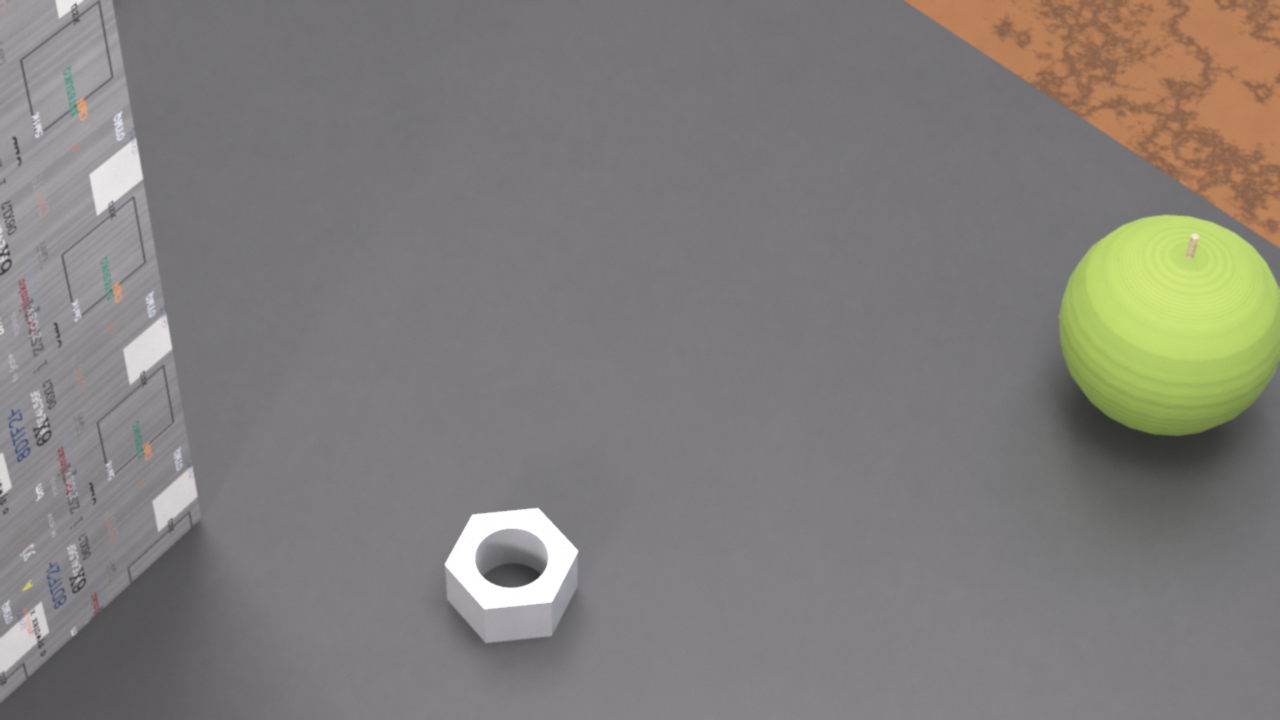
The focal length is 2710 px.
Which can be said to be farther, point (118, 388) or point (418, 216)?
point (418, 216)

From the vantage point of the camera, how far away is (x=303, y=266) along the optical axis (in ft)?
3.320

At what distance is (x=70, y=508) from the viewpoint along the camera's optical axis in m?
0.862

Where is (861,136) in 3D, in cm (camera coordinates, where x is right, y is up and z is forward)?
(8.7, 8.8, 106.2)

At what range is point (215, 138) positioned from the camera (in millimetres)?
1054

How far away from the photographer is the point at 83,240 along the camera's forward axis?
796 millimetres

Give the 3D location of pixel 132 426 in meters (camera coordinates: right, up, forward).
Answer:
(-0.163, -0.021, 0.869)

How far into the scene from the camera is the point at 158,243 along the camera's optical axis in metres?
1.018

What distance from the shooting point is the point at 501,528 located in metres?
0.911

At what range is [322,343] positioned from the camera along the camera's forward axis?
3.242 ft

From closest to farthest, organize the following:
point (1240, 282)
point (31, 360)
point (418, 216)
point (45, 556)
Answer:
1. point (31, 360)
2. point (45, 556)
3. point (1240, 282)
4. point (418, 216)

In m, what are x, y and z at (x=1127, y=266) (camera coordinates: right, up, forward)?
(0.167, 0.032, 0.930)

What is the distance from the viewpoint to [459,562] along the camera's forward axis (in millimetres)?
902

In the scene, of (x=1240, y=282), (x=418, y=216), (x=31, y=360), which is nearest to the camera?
(x=31, y=360)

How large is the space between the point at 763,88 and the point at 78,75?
384 mm

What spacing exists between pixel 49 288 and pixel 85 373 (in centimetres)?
4.5

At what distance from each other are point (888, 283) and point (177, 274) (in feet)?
0.869

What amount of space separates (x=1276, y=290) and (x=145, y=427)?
388 mm

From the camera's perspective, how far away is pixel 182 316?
99.5 cm

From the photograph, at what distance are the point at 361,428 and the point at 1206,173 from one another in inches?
57.45

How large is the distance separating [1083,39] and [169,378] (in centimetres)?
164.0

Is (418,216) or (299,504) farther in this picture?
(418,216)

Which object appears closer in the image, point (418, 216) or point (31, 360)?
point (31, 360)
